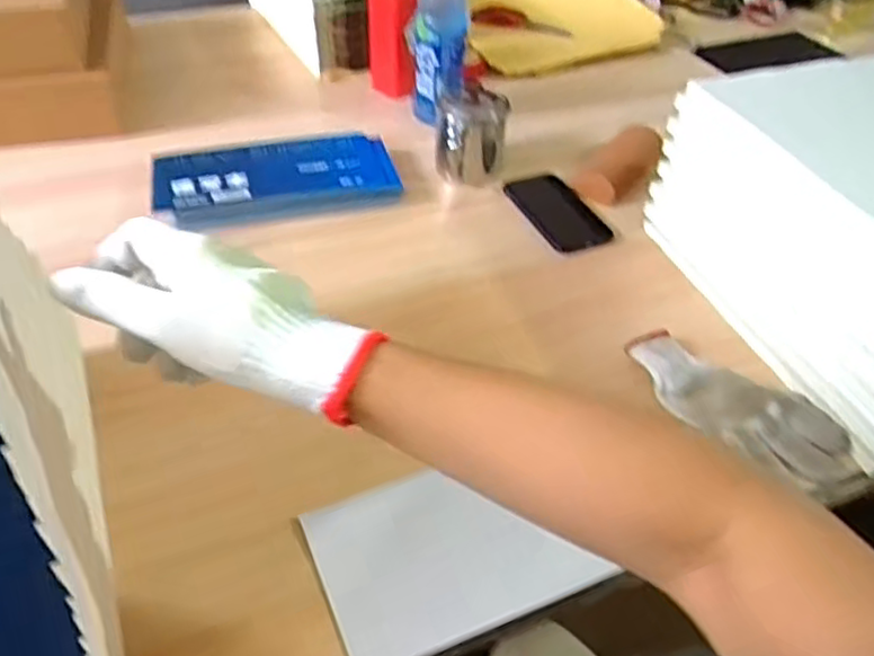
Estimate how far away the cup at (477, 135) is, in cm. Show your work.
Edge pixels: (472, 83), (472, 185)
Physical size parallel to the image plane ≈ 12.8 cm
Size in pixels = 185 − 83 = 102 px
Focal length ≈ 720 px
Distance = focal length × physical size / size in pixels = 720 × 12.8 / 102 = 90.4 cm
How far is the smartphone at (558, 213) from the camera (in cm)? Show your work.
Edge pixels: (502, 187), (614, 237)
Physical size parallel to the image plane ≈ 14.8 cm
Size in pixels = √((614 − 502)² + (237 − 187)²) = 123 px
Distance = focal length × physical size / size in pixels = 720 × 14.8 / 123 = 86.6 cm
